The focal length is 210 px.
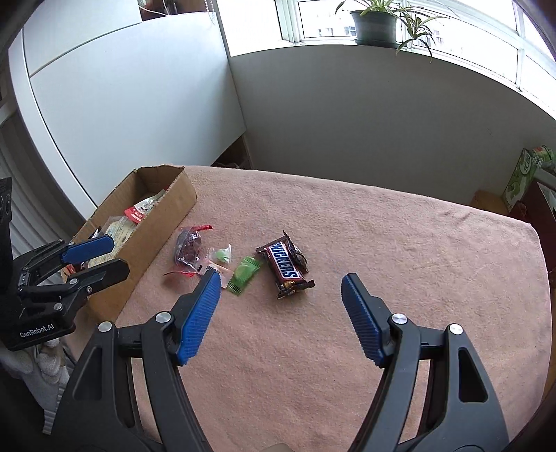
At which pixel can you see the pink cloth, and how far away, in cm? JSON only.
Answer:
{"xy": [382, 243], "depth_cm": 23.2}

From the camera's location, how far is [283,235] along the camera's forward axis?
10.47 inches

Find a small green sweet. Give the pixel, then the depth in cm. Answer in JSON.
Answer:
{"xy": [222, 255], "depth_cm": 24.8}

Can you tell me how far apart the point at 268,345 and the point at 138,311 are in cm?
17.6

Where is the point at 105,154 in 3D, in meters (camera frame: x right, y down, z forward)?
(-0.374, -0.140, 0.333)

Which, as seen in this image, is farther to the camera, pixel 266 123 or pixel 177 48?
pixel 266 123

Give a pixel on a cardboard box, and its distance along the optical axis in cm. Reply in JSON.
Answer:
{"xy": [164, 215], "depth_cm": 27.4}

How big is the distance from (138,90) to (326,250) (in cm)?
52.9

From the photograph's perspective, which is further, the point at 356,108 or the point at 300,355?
the point at 356,108

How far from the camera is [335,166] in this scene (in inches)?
31.03

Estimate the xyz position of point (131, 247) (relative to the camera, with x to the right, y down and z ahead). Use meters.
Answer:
(-0.187, 0.035, 0.225)

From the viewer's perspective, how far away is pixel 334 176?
82.7 centimetres

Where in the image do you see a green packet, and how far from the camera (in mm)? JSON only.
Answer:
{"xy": [245, 274], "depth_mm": 233}

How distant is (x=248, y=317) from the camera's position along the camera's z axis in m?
0.201

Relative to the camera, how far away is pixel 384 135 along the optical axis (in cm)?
61.4

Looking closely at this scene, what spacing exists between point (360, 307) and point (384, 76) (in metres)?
0.661

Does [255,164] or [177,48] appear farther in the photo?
[255,164]

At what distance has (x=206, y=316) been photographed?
89mm

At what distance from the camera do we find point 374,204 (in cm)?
27.4

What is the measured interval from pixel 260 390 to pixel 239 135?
2.663 feet

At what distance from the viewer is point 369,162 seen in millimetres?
712
